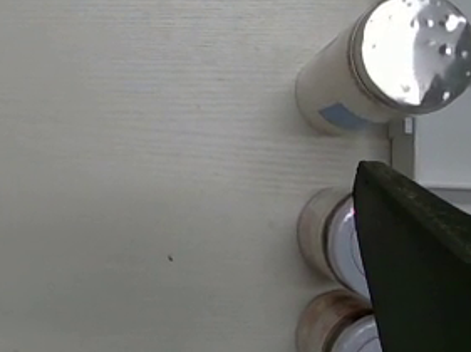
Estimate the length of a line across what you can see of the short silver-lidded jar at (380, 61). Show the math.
Actual span ≈ 5.4 cm
Edge pixels: (352, 26), (423, 115)
Span in the image = √((423 - 352)² + (115 - 26)²) = 114 px
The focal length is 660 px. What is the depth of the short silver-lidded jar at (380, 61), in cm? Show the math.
Distance from the camera = focal length · actual span / span in the image = 660 · 5.4 / 114 = 31.3 cm
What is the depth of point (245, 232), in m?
0.442
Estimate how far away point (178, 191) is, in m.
0.443
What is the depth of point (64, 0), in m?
0.456
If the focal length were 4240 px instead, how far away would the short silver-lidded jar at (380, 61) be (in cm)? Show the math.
Distance from the camera = focal length · actual span / span in the image = 4240 · 5.4 / 114 = 200.8 cm
